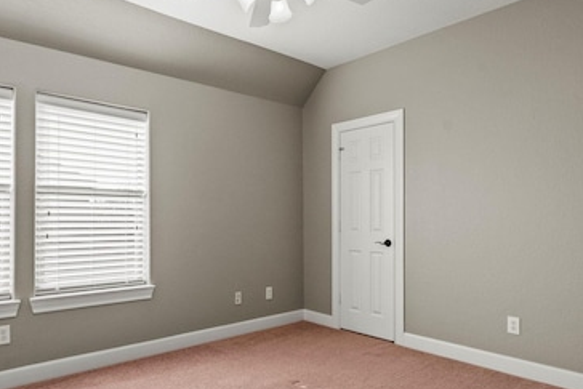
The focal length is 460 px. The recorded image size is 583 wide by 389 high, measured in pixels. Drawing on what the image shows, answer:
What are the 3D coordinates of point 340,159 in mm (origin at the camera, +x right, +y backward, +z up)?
(484, -4910, 355)

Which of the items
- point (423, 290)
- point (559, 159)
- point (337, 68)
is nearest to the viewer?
point (559, 159)

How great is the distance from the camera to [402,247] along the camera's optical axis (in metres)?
4.33

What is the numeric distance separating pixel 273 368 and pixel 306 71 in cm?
297

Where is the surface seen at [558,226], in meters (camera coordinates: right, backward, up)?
(1.85, -3.47, -0.24)

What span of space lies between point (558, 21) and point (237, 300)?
11.3ft

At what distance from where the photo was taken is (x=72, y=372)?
3284mm

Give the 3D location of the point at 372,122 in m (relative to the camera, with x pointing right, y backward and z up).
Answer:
(0.76, -4.61, 0.68)

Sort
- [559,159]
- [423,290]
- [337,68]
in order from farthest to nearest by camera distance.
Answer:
[337,68], [423,290], [559,159]

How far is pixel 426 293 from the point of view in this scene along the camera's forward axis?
164 inches

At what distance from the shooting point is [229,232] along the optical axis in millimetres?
4504

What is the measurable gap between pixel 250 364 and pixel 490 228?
2.19 meters

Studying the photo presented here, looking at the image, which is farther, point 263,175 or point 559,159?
point 263,175

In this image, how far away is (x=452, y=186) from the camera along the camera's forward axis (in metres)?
4.05

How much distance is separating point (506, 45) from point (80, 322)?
3.89 metres

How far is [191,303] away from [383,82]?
9.02 ft

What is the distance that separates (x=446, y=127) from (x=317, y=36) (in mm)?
1343

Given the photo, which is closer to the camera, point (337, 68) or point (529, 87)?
point (529, 87)

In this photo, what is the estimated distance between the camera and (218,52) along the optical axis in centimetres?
410

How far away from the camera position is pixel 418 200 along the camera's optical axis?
4.25 m

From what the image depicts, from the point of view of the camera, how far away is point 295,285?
5131 mm

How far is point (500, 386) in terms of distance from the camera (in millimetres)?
3331

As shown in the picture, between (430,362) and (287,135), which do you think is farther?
(287,135)
